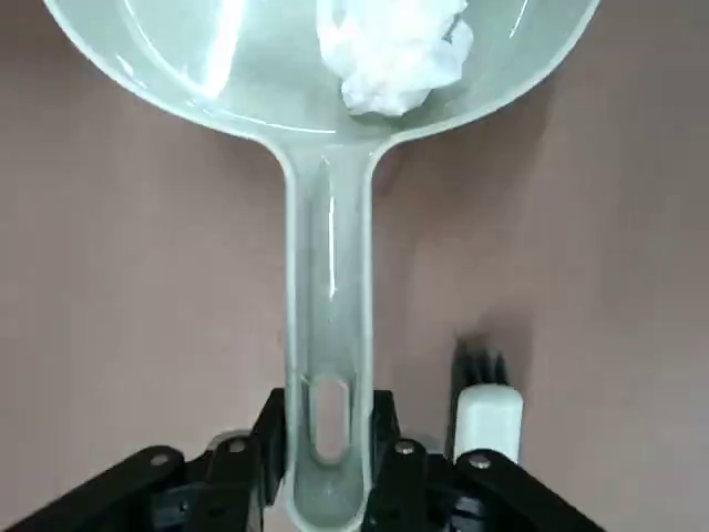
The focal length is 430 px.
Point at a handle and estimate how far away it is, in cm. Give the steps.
Pixel: (328, 180)
Edges: (288, 337), (371, 337)
Apparent size = 371 - 288 = 83 px
Physical size ~ 2.8 cm
Distance from the camera = focal length * physical size / apparent size = 430 * 2.8 / 83 = 14.5 cm
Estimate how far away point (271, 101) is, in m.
0.20
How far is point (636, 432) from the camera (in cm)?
30.9
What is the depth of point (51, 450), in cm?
34.7
